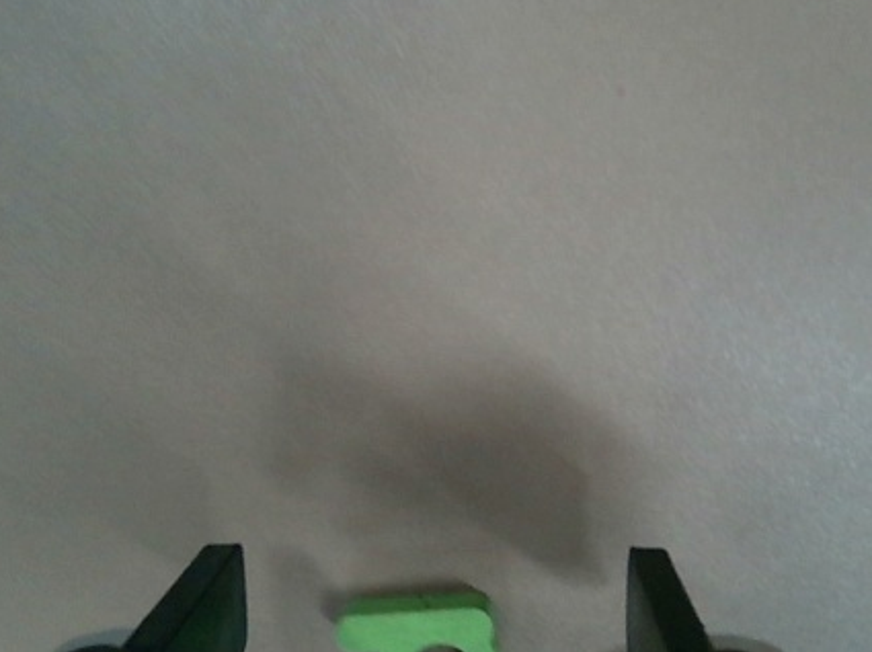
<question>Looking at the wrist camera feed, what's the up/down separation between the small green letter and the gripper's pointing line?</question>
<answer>7 mm down</answer>
